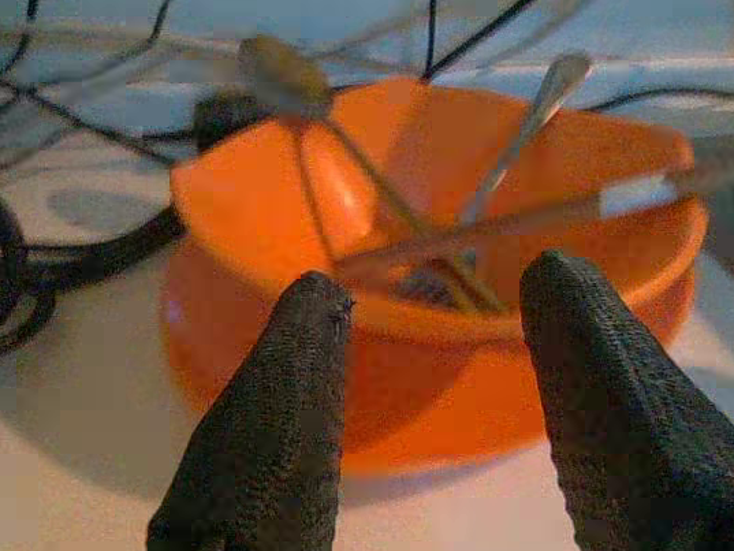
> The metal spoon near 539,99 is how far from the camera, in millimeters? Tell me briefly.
It's 276 mm away.
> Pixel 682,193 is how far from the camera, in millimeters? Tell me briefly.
It's 185 mm away.
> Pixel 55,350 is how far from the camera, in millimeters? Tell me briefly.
It's 234 mm away.
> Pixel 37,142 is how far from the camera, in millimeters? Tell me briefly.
It's 383 mm away.
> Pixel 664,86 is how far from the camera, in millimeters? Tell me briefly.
It's 421 mm away.
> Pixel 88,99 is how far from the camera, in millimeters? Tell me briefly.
It's 384 mm away.
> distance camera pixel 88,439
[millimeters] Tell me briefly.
Roughly 200 mm from the viewpoint.
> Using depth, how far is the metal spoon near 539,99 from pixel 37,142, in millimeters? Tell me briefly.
About 329 mm apart.
